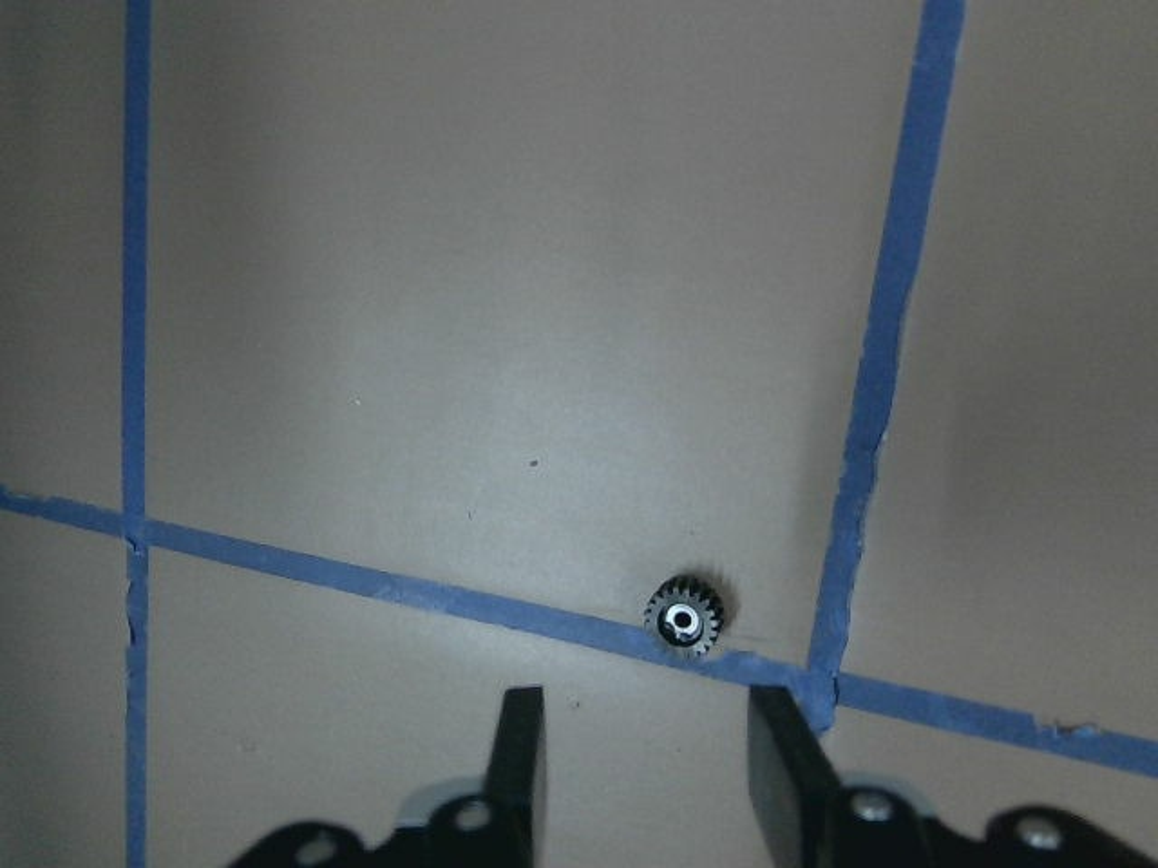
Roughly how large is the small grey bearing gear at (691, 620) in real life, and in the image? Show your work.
Actual size ~ 2.1 cm
Edge pixels: (659, 588), (714, 643)
Size in pixels = sqrt((714 - 659)**2 + (643 - 588)**2) = 78 px
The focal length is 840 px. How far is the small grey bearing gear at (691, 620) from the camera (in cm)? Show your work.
Depth = focal length * actual size / size in pixels = 840 * 2.1 / 78 = 22.6 cm
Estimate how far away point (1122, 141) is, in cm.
19.7
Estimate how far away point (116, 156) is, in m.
0.284
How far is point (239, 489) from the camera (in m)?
0.289
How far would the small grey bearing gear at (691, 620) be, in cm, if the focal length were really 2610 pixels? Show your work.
Depth = focal length * actual size / size in pixels = 2610 * 2.1 / 78 = 70.3 cm
